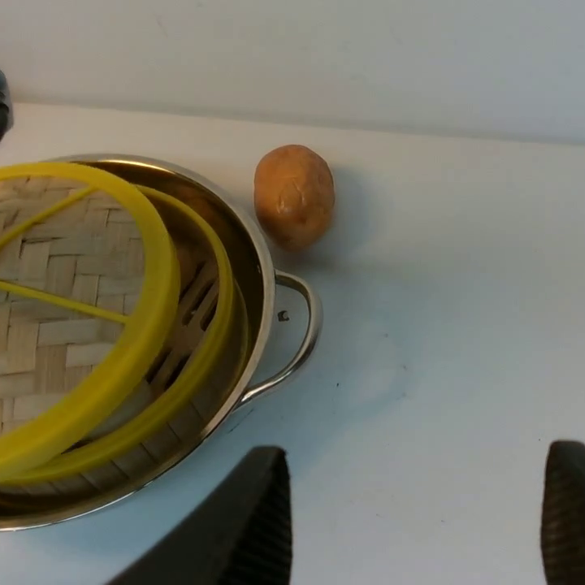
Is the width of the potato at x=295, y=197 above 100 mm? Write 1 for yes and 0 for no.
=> 0
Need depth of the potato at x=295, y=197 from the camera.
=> about 21.3 in
